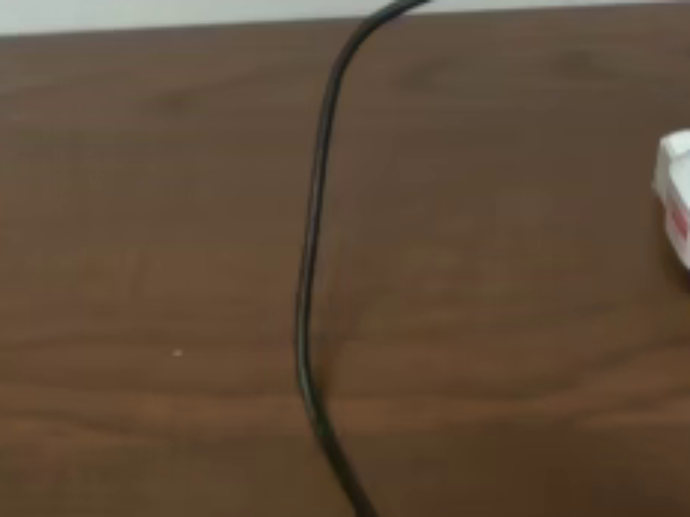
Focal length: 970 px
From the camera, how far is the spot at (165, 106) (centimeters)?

52.8

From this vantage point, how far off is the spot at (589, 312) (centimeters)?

36.6

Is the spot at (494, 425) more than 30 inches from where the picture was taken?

no

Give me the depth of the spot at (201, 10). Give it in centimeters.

61.9

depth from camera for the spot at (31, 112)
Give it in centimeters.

53.8

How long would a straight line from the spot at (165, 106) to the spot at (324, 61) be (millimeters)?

96

